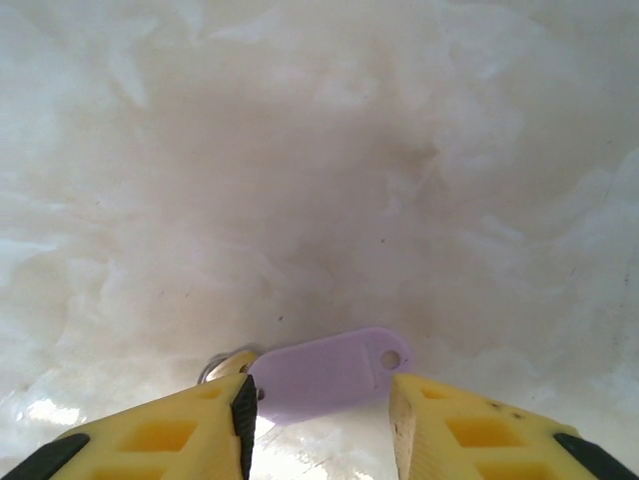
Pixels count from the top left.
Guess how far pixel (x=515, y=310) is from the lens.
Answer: Depth: 0.116m.
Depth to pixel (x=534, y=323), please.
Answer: The depth is 0.116m.
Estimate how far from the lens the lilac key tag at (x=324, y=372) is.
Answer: Roughly 0.115m.
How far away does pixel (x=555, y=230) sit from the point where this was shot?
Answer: Roughly 0.115m from the viewpoint.
